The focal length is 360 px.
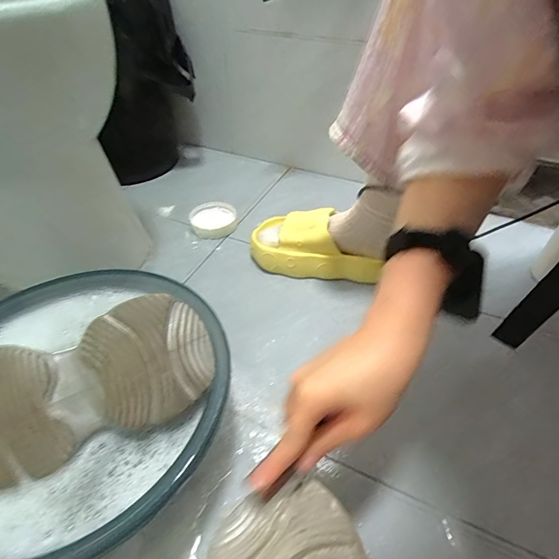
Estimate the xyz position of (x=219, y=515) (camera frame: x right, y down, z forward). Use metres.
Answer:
(-0.061, 0.240, 0.370)

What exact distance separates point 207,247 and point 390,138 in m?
0.384

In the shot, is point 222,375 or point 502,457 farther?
point 502,457

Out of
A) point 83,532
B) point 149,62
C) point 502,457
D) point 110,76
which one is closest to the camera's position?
point 83,532

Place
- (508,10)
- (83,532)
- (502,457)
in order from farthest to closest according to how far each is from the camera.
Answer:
(502,457)
(83,532)
(508,10)

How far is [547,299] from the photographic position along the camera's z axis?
39.9 centimetres

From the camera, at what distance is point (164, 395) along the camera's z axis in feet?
1.090

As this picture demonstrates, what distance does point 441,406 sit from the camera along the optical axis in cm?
44.6

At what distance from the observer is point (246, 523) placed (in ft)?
0.960

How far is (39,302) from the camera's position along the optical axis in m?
0.446

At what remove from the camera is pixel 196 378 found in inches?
13.82

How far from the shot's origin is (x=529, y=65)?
224 mm

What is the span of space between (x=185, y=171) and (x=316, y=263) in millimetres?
465

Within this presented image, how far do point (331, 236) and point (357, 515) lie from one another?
14.62 inches

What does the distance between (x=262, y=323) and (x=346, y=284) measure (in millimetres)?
154

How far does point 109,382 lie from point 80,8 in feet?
1.308

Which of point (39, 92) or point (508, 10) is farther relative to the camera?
point (39, 92)

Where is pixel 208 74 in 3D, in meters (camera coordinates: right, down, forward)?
(-0.162, -0.467, 0.830)

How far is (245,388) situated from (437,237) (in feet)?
0.995

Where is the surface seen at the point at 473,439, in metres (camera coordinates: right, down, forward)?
(0.228, 0.188, 0.429)

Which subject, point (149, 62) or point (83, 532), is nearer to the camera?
point (83, 532)

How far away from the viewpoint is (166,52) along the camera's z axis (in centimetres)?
78.5

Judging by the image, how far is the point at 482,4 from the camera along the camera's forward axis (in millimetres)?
204
